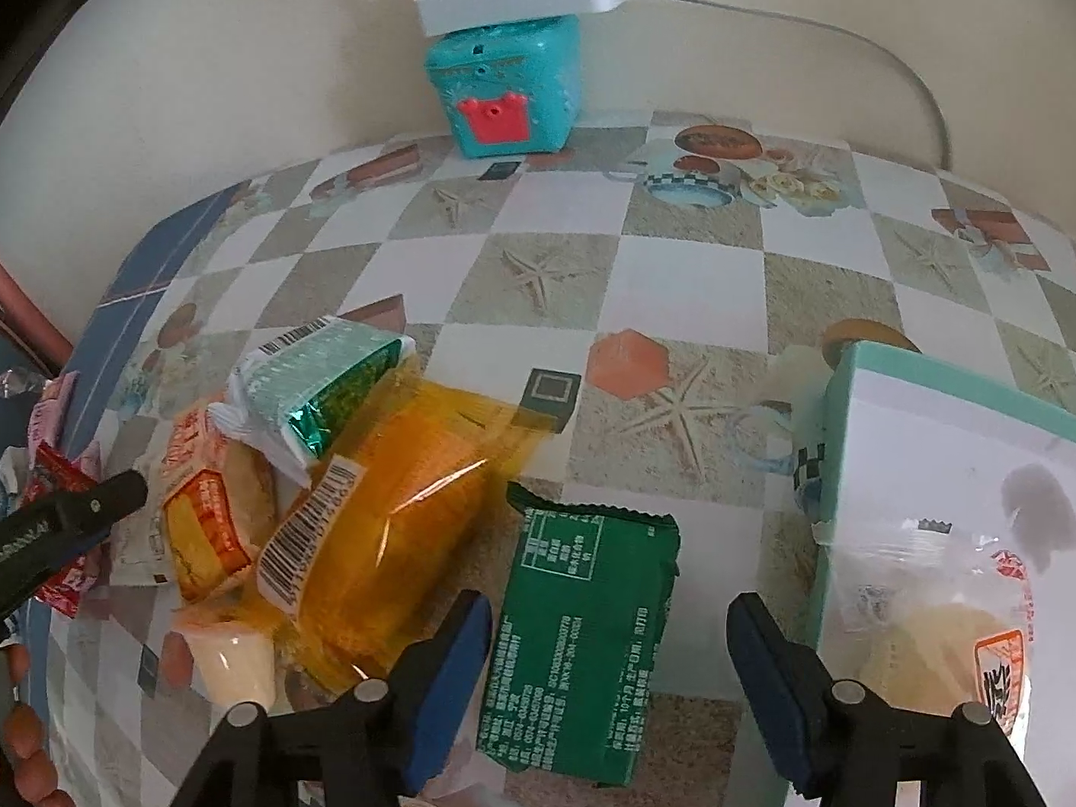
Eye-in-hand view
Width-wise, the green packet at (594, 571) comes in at 4.0 centimetres.
